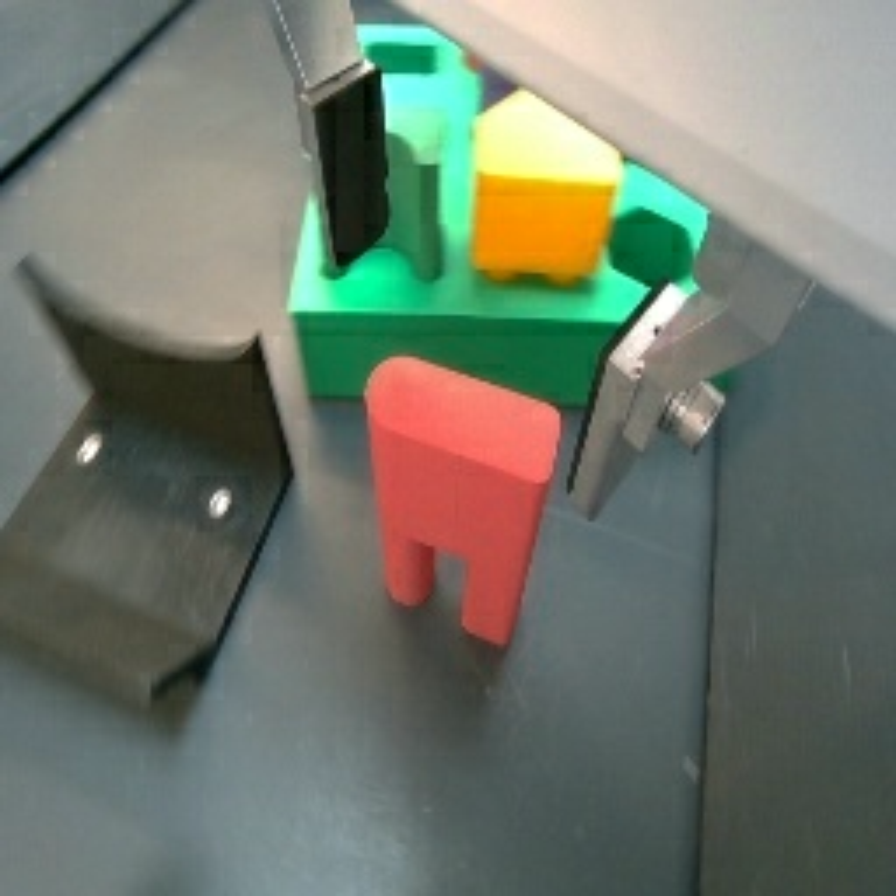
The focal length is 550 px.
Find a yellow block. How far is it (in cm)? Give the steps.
Location: (544, 194)
Edge pixels: (472, 185), (619, 189)
Size in pixels = sqrt((619 - 472)^2 + (189 - 185)^2) = 147 px
Actual size: about 6.3 cm
Distance from the camera = focal length * actual size / size in pixels = 550 * 6.3 / 147 = 23.6 cm
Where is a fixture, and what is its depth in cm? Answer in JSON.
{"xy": [141, 491], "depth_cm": 26.8}
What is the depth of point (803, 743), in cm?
19.3
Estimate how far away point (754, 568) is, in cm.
23.8
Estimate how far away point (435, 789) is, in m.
0.22
